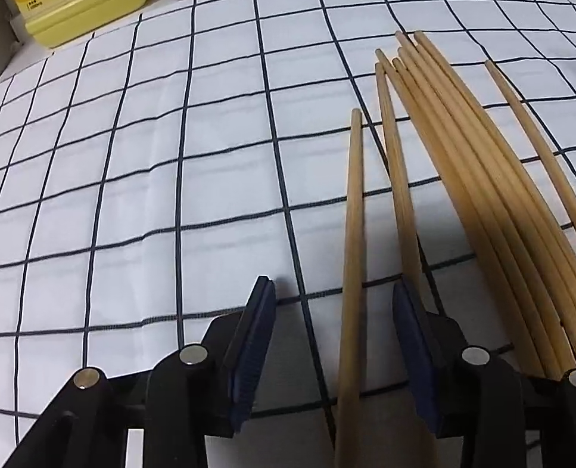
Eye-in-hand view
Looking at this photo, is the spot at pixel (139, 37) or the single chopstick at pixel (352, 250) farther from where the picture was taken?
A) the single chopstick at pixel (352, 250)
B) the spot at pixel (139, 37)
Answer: B
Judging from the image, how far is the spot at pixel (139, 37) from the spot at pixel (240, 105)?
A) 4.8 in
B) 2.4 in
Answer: A
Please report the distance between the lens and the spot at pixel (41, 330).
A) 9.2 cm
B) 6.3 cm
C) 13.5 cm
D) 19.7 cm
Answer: C
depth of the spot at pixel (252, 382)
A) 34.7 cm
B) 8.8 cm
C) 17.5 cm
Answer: B
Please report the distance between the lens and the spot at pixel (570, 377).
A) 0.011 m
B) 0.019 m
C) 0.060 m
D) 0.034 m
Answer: C
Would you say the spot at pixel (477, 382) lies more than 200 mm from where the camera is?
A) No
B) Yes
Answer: A
